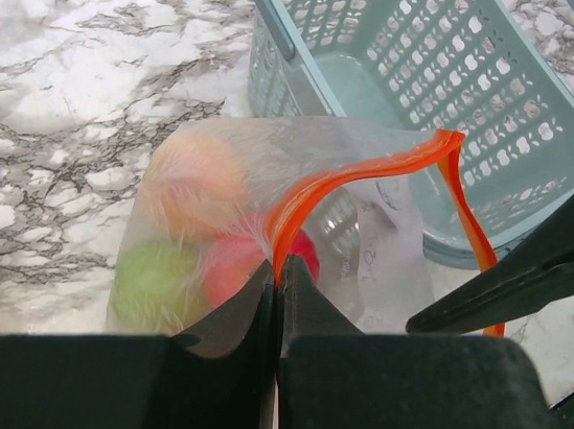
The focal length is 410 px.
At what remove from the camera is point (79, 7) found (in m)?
0.421

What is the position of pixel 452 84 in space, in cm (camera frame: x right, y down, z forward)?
(15.8, -12.5, 38.4)

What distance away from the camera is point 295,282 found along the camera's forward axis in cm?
11.2

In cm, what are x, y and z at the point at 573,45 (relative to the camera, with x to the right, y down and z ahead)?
(43.2, -25.6, 59.4)

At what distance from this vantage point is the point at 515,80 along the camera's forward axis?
1.080 ft

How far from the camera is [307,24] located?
0.409 m

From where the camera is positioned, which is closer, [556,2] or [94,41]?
[94,41]

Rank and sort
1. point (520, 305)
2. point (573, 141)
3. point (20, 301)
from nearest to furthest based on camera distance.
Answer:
point (520, 305)
point (573, 141)
point (20, 301)

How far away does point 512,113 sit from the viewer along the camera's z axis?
1.121ft

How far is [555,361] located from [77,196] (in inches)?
19.76

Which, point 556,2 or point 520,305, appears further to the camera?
point 556,2

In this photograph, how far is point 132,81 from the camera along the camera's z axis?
408 mm

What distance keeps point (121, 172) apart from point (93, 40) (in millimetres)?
147

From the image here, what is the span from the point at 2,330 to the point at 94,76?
239 mm

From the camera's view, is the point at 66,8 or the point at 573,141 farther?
the point at 66,8

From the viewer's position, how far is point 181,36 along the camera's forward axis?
1.437 feet

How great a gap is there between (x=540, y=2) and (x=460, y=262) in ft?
1.930

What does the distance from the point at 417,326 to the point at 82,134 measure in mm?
355

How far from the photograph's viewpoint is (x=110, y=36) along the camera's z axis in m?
0.418

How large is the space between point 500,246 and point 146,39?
0.387m

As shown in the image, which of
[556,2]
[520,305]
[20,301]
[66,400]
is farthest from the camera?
[556,2]

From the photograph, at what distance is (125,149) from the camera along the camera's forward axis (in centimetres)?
38.5

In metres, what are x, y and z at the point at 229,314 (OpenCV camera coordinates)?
(-0.012, 0.022, 0.090)
